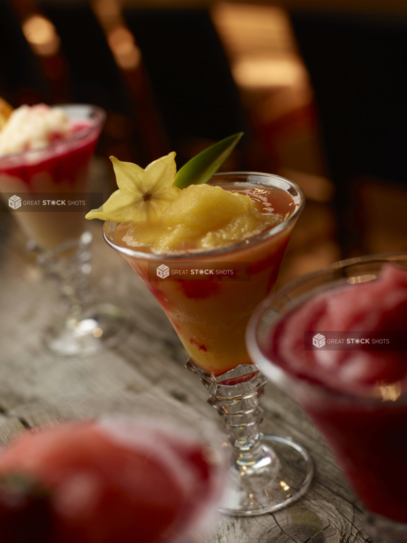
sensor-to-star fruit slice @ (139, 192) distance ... 16.2 inches
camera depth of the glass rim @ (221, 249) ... 15.0 inches
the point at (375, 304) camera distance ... 13.2 inches
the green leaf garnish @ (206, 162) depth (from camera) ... 17.2 inches
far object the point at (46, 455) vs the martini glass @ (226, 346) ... the martini glass @ (226, 346)
